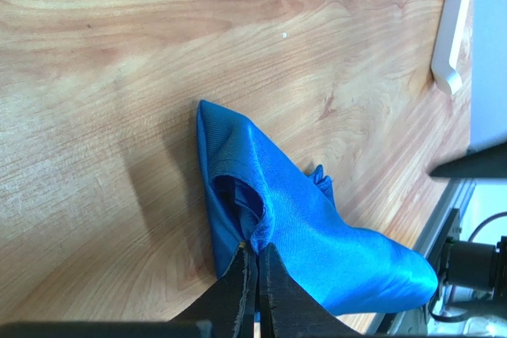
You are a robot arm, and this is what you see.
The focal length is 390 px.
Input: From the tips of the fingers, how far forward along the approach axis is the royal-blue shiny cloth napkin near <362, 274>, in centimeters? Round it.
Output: ~3 cm.
